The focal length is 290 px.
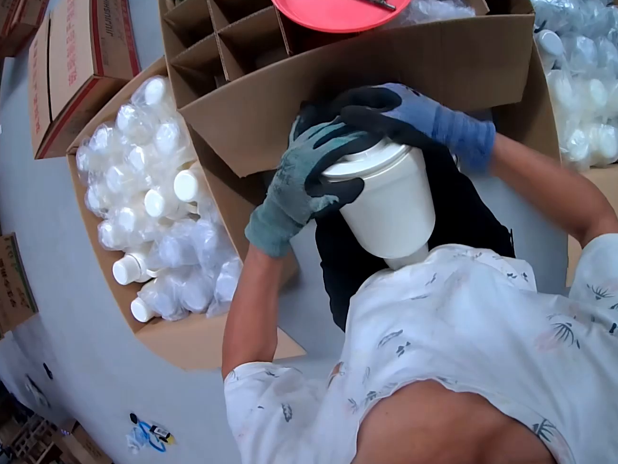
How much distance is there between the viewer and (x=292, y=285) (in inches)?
37.05

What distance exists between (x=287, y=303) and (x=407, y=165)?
75.8 centimetres

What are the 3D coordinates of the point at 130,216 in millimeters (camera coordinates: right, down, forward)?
(-509, -44, 715)

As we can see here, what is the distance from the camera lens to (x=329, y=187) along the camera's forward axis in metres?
0.275

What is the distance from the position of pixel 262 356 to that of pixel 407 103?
343 millimetres

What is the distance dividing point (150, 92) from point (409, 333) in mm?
763

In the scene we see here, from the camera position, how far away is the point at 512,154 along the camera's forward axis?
232mm

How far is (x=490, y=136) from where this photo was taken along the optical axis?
229 mm

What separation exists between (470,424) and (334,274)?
0.405m

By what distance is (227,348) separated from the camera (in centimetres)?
34.4

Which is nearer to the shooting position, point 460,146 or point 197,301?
point 460,146

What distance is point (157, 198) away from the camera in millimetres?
677

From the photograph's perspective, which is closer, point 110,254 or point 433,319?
point 433,319

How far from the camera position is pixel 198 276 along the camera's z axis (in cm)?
75.6

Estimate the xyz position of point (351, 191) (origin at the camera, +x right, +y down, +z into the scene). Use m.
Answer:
(0.038, -0.036, 0.260)

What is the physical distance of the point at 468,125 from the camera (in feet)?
0.780

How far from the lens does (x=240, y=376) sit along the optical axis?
320 millimetres

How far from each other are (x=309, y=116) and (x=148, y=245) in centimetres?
63.3

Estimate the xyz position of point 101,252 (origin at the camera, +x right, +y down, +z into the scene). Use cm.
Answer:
(-68.8, 6.8, 77.9)

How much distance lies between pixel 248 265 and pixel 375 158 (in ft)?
0.623
